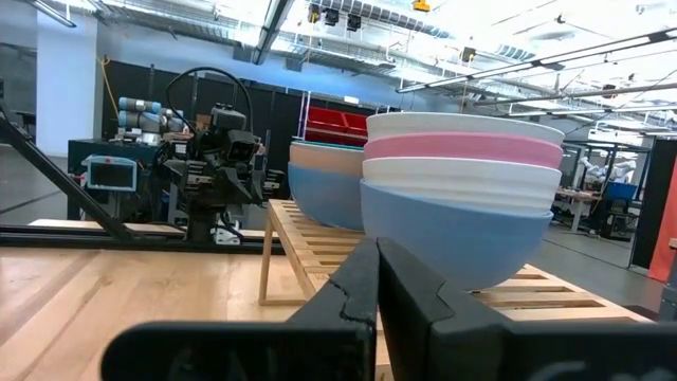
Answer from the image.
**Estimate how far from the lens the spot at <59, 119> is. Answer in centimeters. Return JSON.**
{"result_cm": 485.3}

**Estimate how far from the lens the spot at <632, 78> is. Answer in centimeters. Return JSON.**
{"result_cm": 502.8}

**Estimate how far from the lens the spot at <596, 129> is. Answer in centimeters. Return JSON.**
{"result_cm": 564.2}

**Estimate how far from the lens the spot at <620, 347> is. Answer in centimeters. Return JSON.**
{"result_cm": 3.4}

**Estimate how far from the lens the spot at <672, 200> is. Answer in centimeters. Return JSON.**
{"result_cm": 388.4}

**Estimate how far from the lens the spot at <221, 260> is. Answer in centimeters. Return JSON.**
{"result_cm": 69.0}

